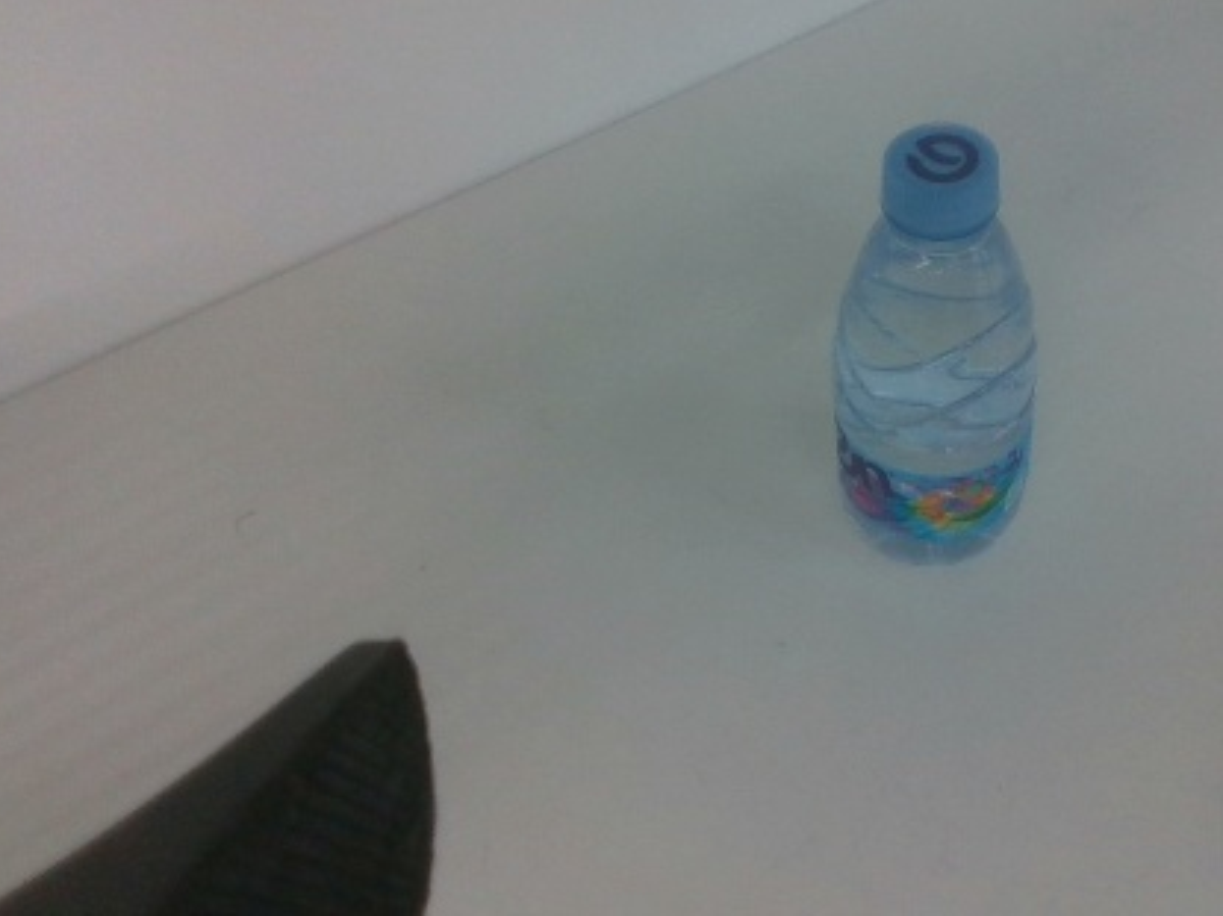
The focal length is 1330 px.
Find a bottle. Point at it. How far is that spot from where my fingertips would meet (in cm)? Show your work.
Where the fingertips would meet: at (842, 731), depth ≈ 11.9 cm
Bottle: at (935, 340), depth ≈ 37.8 cm
Forward = object depth - fingertip depth = 37.8 - 11.9 = 25.9 cm
Right of the fingertips ≈ 3.5 cm
Down from the fingertips ≈ -4.4 cm
Straight-line distance = √(forward² + right² + down²) = √(25.9² + 3.5² + (-4.4)²) = 26.5 cm
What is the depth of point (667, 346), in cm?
54.6
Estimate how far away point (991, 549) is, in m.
0.47
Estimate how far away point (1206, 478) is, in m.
0.48
